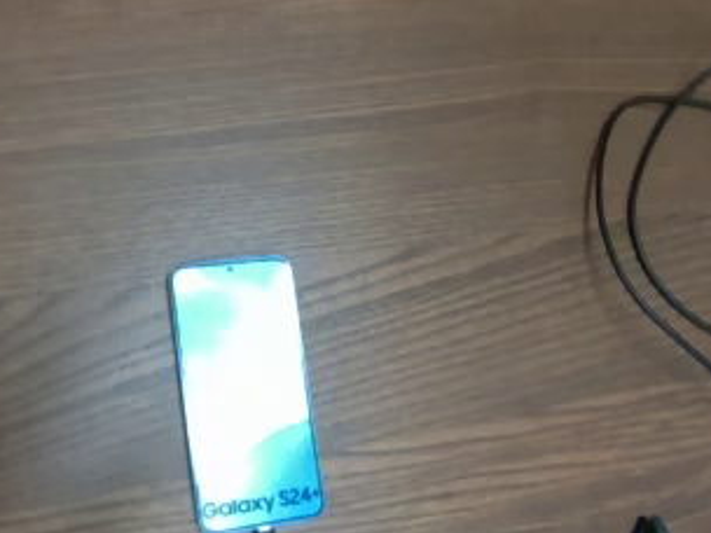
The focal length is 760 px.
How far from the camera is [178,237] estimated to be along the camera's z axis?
1.514ft

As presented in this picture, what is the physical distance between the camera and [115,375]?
0.43 metres

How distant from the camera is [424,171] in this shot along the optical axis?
0.53m

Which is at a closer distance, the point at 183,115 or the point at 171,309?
the point at 171,309

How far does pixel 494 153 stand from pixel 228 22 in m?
0.20

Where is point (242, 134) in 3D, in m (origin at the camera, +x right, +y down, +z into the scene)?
(-0.074, -0.085, 0.490)

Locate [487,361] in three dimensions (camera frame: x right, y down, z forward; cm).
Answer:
(8.5, 6.3, 51.1)

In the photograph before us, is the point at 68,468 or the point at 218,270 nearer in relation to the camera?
the point at 68,468

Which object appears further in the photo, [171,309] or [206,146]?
[206,146]

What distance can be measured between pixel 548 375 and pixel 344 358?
14.2 cm

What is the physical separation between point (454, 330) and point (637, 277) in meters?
0.15

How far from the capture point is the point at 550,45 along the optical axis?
584 mm

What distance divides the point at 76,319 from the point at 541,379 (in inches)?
11.94

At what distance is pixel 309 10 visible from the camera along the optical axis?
1.729 ft

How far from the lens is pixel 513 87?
56.5 centimetres

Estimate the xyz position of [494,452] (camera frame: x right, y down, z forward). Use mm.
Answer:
(88, 120, 498)

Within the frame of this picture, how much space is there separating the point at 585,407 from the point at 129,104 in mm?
360

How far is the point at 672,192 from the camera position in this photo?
1.934 feet

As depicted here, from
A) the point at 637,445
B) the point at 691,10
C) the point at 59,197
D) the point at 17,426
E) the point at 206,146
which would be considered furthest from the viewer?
the point at 691,10

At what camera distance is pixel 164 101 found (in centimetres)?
47.9

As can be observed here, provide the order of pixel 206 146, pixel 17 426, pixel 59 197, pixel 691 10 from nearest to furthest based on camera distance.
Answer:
pixel 17 426 < pixel 59 197 < pixel 206 146 < pixel 691 10

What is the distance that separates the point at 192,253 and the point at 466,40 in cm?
25.4

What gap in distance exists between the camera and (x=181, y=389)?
438mm
